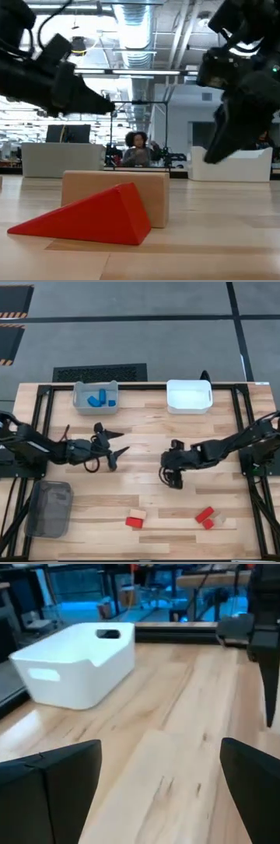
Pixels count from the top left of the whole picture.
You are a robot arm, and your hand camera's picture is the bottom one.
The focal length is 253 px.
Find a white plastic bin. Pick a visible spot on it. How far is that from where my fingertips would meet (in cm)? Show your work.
Where the fingertips would meet: pixel (160, 750), depth ≈ 11.0 cm
White plastic bin: pixel (76, 663), depth ≈ 33.8 cm
Ahead = object depth - fingertip depth = 33.8 - 11.0 = 22.8 cm
Right of the fingertips ≈ -9.1 cm
Down from the fingertips ≈ -7.7 cm
Straight-line distance = √(ahead² + right² + down²) = √(22.8² + (-9.1)² + (-7.7)²) = 25.7 cm
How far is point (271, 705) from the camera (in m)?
0.234
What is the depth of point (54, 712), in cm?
38.6
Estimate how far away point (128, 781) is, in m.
0.256
